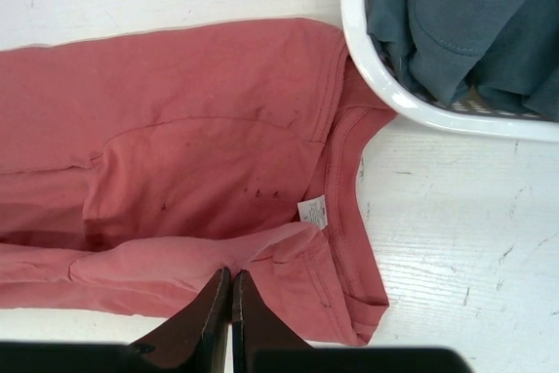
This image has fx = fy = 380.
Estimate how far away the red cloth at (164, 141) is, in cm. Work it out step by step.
Actual size: about 24.4 cm
Opposite edges: (158, 315), (168, 31)
Size in the image = sqrt((168 - 158)^2 + (315 - 31)^2) = 284 px
Distance from the camera = focal length * actual size / size in the image = 380 * 24.4 / 284 = 32.6 cm
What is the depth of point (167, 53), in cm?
30.2
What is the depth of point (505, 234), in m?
0.283
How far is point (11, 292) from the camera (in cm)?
39.0
